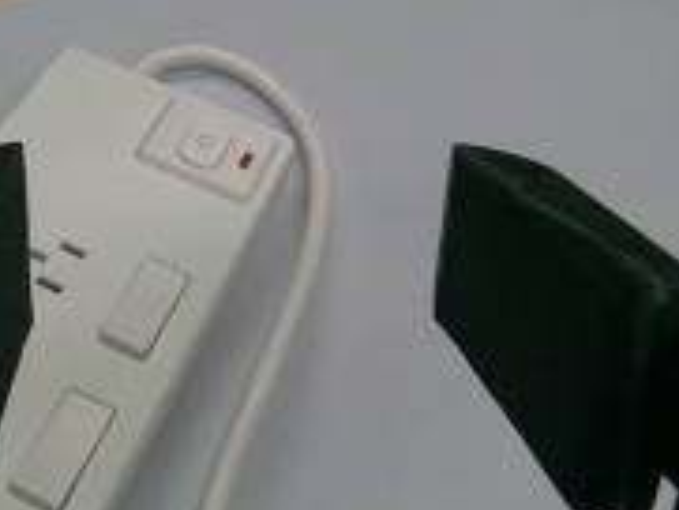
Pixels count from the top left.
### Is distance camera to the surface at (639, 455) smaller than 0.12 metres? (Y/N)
Y

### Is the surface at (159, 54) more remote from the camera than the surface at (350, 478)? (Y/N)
Y

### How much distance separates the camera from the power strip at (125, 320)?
0.215 metres

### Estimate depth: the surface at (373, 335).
0.260 metres

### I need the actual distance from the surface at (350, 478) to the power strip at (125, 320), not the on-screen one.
0.077 metres

